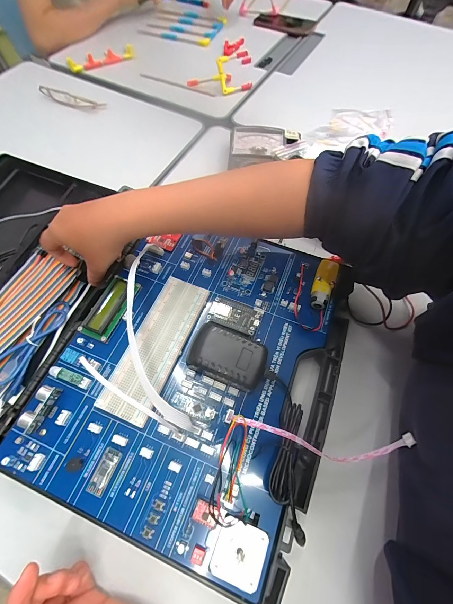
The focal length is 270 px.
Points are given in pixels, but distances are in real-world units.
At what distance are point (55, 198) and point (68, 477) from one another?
0.455 meters

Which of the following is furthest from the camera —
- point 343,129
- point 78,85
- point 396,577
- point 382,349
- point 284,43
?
point 284,43

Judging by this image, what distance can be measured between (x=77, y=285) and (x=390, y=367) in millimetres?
418

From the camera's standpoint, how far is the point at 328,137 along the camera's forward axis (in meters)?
0.507

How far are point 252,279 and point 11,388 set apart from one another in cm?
30.4

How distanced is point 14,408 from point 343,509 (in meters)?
0.348

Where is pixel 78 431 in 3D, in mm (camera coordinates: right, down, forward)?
(-147, 129, 270)

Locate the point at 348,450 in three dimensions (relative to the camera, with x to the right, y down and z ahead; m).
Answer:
(0.133, 0.160, 0.294)

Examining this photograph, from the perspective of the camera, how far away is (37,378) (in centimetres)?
28.7

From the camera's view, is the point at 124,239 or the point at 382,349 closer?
the point at 124,239

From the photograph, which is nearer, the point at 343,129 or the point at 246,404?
the point at 246,404

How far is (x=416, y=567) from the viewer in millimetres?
198

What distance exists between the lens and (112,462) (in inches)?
10.12

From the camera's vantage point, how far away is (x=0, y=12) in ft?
2.406

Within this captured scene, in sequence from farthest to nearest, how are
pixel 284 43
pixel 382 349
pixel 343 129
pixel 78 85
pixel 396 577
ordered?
pixel 284 43 → pixel 78 85 → pixel 343 129 → pixel 382 349 → pixel 396 577

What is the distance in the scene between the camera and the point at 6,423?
0.269 meters

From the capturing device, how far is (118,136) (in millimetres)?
586

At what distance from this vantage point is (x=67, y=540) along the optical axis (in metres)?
0.260

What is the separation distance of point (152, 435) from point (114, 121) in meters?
0.605

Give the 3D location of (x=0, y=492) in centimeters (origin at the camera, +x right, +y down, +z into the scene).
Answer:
(-23.1, 19.5, 27.8)

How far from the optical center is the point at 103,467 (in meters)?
0.254

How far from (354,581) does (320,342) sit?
0.721 feet

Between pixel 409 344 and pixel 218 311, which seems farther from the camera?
pixel 409 344
